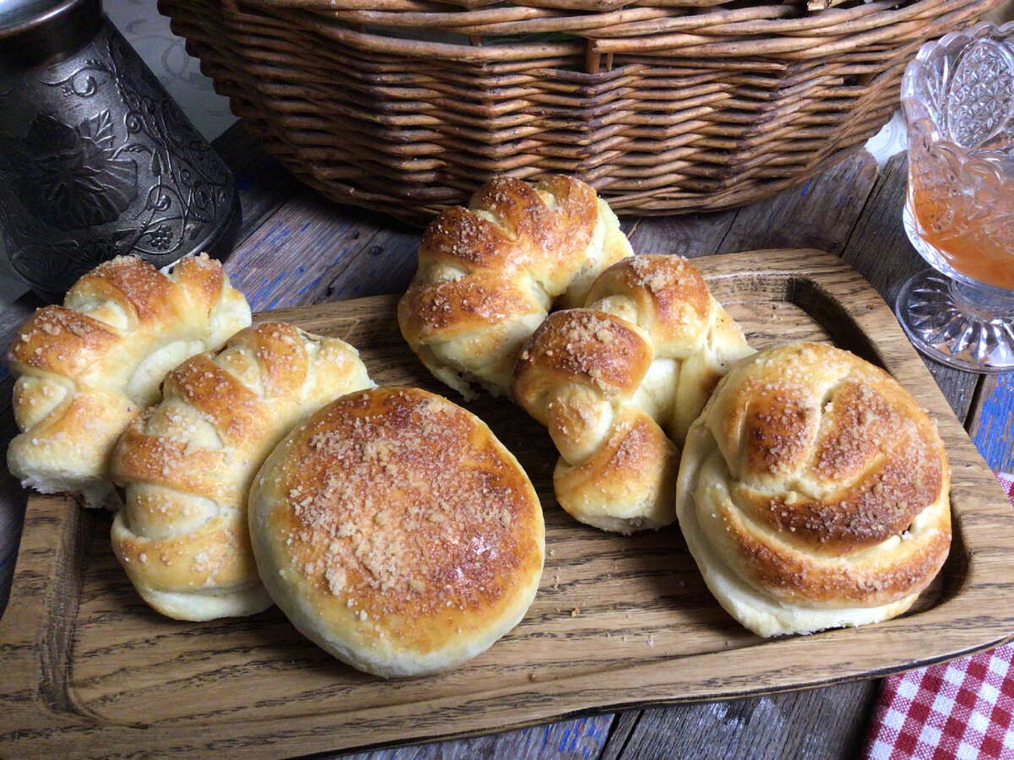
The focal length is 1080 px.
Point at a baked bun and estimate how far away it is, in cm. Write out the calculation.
Position in the image: (217, 464)
Opposite edges: (146, 599), (288, 324)
Apparent size = √((288 − 146)² + (599 − 324)²) = 309 px
True size ≈ 9.5 cm
Distance from the camera = focal length × true size / apparent size = 1080 × 9.5 / 309 = 33.2 cm
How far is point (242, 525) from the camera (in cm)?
32.9
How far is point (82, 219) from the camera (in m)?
0.40
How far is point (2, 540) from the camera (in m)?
0.37
